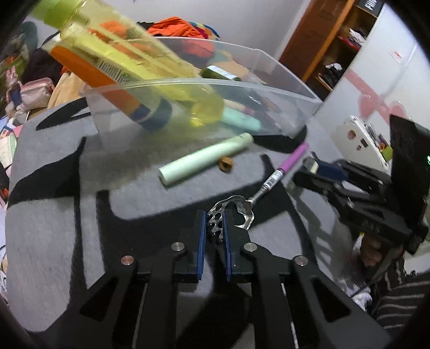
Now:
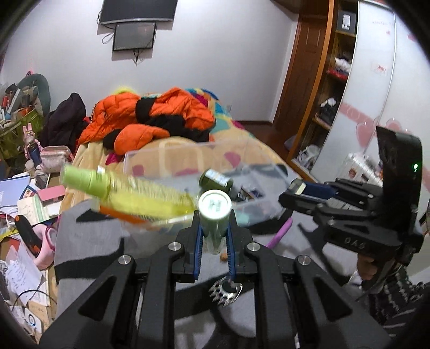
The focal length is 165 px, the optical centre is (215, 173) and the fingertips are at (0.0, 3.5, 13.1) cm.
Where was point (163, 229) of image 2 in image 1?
[143, 110]
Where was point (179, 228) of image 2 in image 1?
[168, 116]
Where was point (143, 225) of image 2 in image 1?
[112, 93]
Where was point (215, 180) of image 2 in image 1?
[219, 73]
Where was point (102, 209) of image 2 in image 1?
[57, 52]
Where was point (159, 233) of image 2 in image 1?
[136, 120]
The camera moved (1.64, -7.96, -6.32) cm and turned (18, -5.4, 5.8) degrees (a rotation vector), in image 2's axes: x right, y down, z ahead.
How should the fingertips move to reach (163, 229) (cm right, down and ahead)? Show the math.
Match in image 1: (143, 110)
Lens distortion: too large to triangulate
Depth by eye ≈ 18.9 cm
Right of the camera ≈ -6.4 cm
Down from the camera ≈ 7.0 cm
Offset = (right, down, depth) - fingertips = (-6.4, 7.0, 18.9) - (0.0, 3.5, 13.1) = (-6.4, 3.5, 5.8) cm
Between the fingers? no
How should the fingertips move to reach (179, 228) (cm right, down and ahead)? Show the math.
Match in image 1: (168, 116)
Lens distortion: too large to triangulate
Depth by eye ≈ 19.5 cm
Right of the camera ≈ -4.4 cm
Down from the camera ≈ 6.9 cm
Offset = (right, down, depth) - fingertips = (-4.4, 6.9, 19.5) - (0.0, 3.5, 13.1) = (-4.4, 3.4, 6.4) cm
Between the fingers? no
